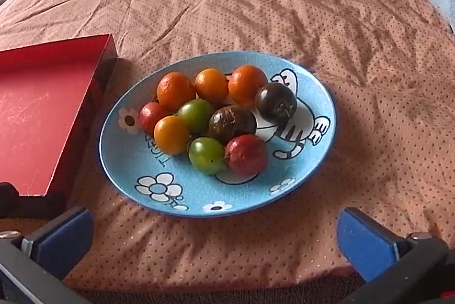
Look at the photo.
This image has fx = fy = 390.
Before the grasp: does the blue cartoon plate at (157, 180) fit within a 4.1 inches grip aperture? -> No
To pick up the green tomato at (206, 154), how wide is it across in inches? Round it. -> 1 inch
If you measured straight from the red tray at (11, 116) to the green tomato at (206, 154) with a ruler, what would you get in inches? Round it. -> 10 inches
